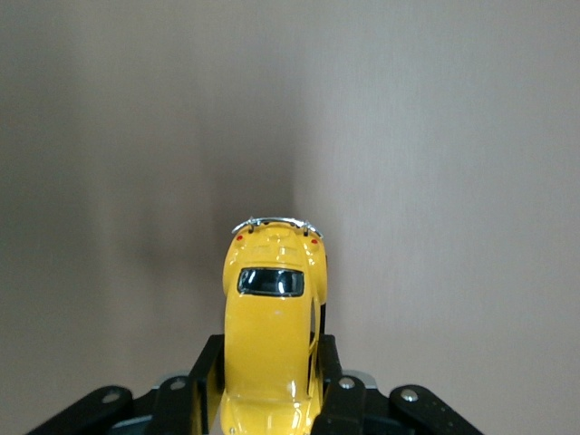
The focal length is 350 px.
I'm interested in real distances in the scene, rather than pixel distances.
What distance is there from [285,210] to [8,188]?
0.18 metres

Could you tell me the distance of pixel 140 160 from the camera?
22.0 centimetres

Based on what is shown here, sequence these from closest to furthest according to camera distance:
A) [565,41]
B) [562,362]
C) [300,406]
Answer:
[300,406]
[565,41]
[562,362]

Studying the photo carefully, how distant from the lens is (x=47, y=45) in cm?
21.2

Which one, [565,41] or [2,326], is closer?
[565,41]

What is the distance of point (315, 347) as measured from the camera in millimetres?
146

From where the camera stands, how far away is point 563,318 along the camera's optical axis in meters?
0.22

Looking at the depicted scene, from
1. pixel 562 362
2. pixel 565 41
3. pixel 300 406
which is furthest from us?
pixel 562 362

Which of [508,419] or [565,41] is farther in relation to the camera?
[508,419]

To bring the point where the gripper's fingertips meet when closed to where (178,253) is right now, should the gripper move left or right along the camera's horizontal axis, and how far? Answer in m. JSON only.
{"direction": "left", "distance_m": 0.064}

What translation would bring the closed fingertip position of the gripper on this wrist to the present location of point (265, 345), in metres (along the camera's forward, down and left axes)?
(-0.033, -0.016, 0.000)

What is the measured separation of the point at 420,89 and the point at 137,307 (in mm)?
228

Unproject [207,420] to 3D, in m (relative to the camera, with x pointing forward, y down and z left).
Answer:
(0.125, 0.072, 0.031)

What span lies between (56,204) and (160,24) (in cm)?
13.2

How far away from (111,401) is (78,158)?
17.1 centimetres

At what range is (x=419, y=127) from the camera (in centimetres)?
20.9

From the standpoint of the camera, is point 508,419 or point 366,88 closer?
point 366,88

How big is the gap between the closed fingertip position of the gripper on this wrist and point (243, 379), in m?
0.03

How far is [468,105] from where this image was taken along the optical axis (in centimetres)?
20.5

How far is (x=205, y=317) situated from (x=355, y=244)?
0.11 meters

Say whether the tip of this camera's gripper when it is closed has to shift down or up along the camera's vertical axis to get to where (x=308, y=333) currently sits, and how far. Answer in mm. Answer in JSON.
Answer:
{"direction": "up", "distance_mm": 19}

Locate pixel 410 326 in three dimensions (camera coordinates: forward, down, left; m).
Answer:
(0.229, 0.069, -0.077)

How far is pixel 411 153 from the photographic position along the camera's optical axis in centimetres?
21.1

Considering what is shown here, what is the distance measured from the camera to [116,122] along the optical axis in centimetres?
21.7

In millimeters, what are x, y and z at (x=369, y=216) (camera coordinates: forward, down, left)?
(218, -3, -47)

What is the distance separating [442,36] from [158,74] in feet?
0.55

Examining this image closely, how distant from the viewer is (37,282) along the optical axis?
0.24 meters
